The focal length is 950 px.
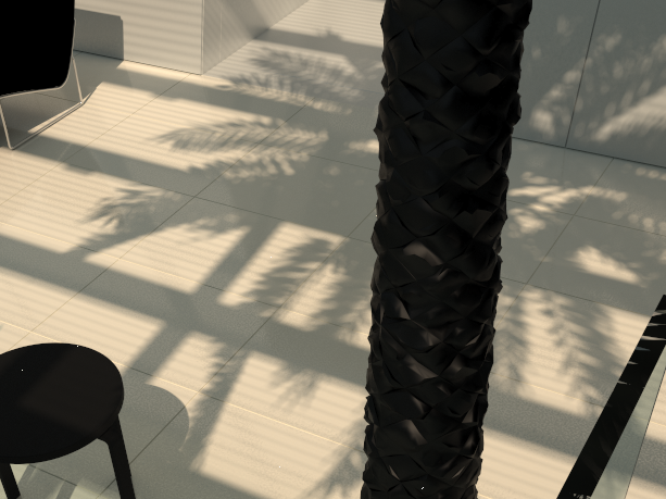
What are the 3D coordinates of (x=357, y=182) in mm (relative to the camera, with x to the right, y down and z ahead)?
(158, -427, 6570)

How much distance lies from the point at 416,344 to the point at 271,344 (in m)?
3.24

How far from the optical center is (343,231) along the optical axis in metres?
6.06

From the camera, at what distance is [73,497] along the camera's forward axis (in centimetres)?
416

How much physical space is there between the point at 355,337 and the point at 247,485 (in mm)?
1217

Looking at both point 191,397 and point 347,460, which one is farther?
point 191,397

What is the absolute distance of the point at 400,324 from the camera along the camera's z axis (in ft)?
6.37

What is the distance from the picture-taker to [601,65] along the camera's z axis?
6.65 meters

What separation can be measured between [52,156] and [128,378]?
2.67m

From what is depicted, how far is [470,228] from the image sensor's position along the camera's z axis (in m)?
1.81

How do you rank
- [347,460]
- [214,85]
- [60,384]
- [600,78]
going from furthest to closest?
[214,85] → [600,78] → [347,460] → [60,384]

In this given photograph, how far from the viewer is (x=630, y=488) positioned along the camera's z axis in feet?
13.8

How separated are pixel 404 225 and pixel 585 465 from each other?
3.88 feet

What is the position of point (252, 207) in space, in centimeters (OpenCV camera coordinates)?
(-52, -27, 633)

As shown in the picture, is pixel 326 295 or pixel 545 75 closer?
pixel 326 295

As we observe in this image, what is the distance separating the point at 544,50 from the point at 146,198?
2782 millimetres

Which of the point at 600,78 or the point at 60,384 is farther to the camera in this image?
the point at 600,78

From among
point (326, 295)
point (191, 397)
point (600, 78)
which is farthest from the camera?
point (600, 78)

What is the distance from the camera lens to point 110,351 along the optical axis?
5071 mm

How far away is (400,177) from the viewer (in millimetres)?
1790

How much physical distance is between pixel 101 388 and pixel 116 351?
1471 millimetres

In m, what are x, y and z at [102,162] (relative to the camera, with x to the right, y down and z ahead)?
(-1.62, -0.60, 6.89)

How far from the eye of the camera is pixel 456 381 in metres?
1.99
